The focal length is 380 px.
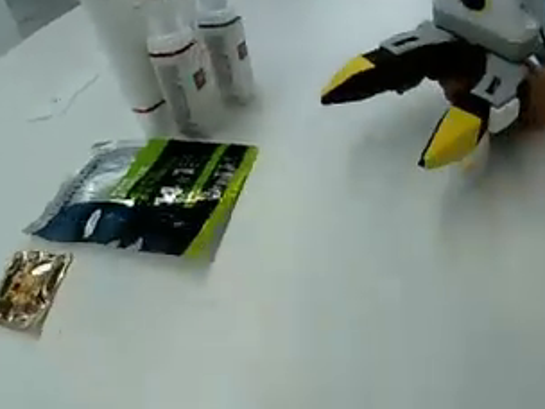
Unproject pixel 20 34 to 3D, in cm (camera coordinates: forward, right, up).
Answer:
(213.5, -171.6, 137.8)

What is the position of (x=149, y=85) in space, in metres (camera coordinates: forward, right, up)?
(0.262, -0.086, 0.092)

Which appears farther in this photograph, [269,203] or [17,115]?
[17,115]

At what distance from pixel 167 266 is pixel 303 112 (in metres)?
0.17

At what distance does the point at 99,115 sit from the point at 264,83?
0.557ft

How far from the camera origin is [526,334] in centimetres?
16.1

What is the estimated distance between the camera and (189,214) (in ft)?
0.76

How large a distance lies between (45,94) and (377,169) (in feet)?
1.47

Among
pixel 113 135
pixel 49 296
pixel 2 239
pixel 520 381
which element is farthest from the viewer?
pixel 113 135

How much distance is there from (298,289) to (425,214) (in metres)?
0.10

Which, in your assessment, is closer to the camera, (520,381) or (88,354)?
(520,381)

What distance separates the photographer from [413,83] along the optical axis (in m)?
0.26

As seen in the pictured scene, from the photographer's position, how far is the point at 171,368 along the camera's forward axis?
16.6 cm

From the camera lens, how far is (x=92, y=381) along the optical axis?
16.3 cm

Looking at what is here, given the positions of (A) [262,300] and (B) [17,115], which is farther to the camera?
(B) [17,115]

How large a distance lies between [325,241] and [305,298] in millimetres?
39

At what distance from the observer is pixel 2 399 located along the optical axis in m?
0.15

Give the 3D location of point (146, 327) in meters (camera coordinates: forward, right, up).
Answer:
(0.184, -0.066, -0.063)

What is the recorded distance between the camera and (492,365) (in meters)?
0.15

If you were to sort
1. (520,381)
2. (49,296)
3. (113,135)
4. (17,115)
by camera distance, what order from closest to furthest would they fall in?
1. (520,381)
2. (49,296)
3. (113,135)
4. (17,115)

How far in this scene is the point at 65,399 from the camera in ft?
0.51

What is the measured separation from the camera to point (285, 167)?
0.859 feet

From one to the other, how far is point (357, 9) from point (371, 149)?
1.200ft
